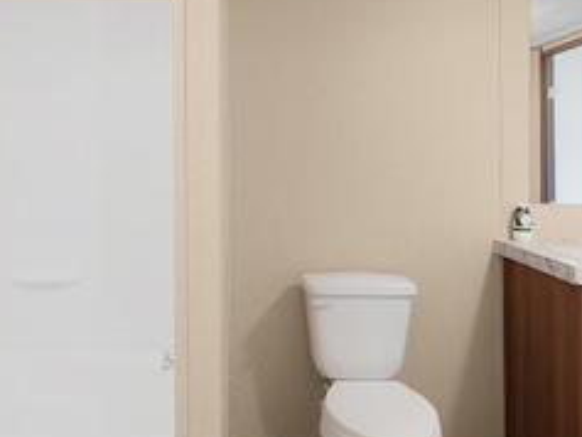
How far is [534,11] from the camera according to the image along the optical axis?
280 centimetres

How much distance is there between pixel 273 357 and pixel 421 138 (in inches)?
43.1

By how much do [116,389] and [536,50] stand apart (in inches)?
85.7

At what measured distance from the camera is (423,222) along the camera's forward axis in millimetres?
2828

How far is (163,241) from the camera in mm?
2694

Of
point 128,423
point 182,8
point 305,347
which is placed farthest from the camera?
point 305,347

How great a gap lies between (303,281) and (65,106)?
1197 mm

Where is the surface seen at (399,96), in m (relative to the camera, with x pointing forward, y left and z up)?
(2.79, -0.44, 0.52)

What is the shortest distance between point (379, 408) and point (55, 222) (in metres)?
1.44

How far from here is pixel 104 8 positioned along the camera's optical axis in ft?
8.59

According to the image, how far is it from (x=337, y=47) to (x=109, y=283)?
135 cm

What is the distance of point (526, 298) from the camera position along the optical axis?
2619 millimetres

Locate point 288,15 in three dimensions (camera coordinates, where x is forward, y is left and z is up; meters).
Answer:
(2.73, 0.02, 0.85)

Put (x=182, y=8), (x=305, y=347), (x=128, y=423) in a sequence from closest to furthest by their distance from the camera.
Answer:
1. (x=182, y=8)
2. (x=128, y=423)
3. (x=305, y=347)

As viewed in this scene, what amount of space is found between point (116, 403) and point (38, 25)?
5.00 feet

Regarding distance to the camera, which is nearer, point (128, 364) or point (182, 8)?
point (182, 8)

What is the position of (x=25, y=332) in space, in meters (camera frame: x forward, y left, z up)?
(2.66, 1.08, -0.45)

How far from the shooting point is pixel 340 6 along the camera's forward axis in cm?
274

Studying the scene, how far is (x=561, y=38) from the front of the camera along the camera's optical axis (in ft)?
9.23

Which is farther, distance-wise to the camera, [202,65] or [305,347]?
[305,347]

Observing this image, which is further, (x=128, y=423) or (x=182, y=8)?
(x=128, y=423)

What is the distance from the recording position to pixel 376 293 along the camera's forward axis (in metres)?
2.54

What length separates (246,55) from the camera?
2.73 metres
